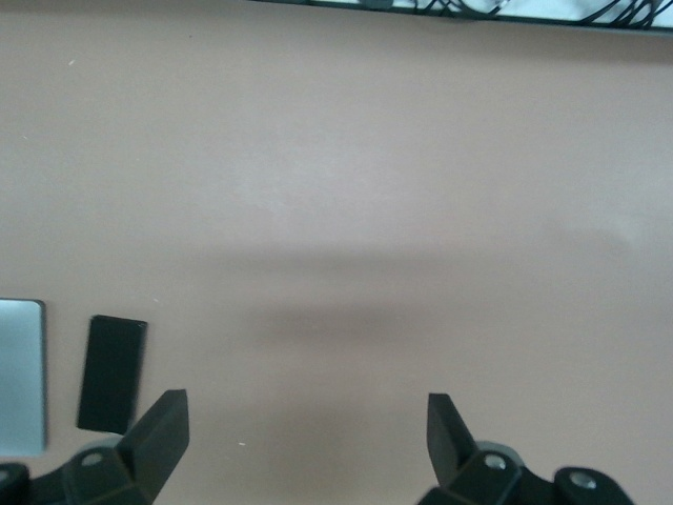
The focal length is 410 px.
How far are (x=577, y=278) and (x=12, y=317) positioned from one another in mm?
773

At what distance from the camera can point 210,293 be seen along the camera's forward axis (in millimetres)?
547

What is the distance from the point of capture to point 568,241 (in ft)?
1.87

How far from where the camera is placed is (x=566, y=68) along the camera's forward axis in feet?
1.79

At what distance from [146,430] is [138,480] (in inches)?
0.51

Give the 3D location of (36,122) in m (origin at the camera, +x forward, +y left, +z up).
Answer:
(0.512, 0.385, 0.167)

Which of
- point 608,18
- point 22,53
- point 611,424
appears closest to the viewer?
point 22,53

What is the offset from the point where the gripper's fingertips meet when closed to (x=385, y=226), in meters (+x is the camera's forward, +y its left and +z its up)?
(0.389, -0.073, 0.097)

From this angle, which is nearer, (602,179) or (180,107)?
(180,107)

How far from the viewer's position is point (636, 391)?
0.60 m

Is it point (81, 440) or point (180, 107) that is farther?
point (81, 440)

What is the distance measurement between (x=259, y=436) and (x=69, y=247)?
36.0 cm

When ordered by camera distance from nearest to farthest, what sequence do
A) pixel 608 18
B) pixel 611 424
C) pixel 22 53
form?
pixel 22 53, pixel 608 18, pixel 611 424

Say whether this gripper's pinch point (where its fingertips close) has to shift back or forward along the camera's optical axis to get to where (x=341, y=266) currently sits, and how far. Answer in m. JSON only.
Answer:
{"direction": "forward", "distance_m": 0.391}

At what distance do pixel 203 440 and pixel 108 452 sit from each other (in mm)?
519

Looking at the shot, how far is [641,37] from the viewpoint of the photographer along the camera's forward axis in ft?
1.80

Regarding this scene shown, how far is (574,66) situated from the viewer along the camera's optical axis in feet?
1.79

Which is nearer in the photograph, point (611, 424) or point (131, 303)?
point (131, 303)

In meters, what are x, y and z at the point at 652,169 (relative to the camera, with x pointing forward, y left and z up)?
(0.568, -0.442, 0.119)

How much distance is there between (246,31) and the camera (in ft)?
1.70

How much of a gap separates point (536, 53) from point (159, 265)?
58.0 centimetres

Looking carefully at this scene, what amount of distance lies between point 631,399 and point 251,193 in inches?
24.80

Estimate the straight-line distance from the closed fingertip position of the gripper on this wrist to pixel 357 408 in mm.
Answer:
443

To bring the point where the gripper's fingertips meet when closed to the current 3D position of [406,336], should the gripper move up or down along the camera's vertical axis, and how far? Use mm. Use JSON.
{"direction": "down", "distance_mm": 55}

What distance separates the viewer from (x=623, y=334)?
0.59m

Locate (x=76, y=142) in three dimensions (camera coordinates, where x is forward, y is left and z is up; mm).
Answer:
(517, 338, 143)

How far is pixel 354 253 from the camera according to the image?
554 mm
